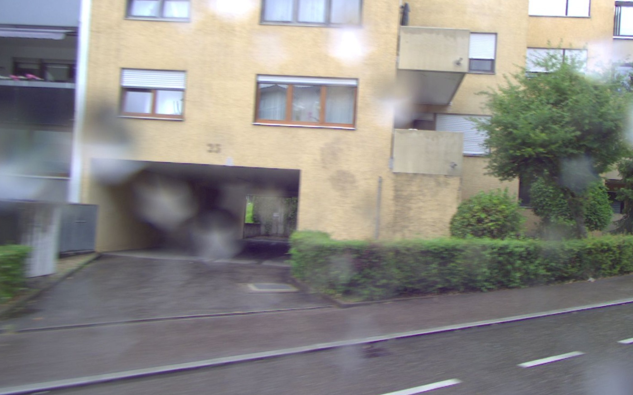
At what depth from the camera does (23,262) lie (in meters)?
7.73

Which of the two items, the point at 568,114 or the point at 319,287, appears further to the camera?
the point at 568,114

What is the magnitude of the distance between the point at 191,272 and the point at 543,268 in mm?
7989

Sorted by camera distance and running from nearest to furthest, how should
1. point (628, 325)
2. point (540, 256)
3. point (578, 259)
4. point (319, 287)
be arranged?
point (319, 287)
point (540, 256)
point (578, 259)
point (628, 325)

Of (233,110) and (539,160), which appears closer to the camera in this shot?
(539,160)

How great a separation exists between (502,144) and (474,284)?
13.6 ft

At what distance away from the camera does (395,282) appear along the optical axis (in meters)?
8.07

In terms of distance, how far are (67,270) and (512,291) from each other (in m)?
9.28

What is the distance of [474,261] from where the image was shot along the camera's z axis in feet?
29.0

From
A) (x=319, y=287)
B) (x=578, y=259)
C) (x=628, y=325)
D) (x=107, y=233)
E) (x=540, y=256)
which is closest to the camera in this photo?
(x=319, y=287)

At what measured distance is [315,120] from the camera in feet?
42.1

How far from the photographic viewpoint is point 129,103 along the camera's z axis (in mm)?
15739

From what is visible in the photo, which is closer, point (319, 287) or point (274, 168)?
point (319, 287)

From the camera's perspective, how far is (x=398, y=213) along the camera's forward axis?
12311 millimetres

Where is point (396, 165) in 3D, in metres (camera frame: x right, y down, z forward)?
(2.26, -0.87, 12.41)

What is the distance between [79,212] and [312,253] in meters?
7.26

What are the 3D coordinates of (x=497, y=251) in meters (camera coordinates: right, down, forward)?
(3.84, 1.09, 9.13)

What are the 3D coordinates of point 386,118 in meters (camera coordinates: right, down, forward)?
(1.98, -2.13, 12.51)

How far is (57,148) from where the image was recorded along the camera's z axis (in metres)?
15.8

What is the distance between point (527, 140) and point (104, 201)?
12.5m

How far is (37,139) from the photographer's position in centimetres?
1588

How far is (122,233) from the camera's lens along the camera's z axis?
51.2ft

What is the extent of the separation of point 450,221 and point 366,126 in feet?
11.7
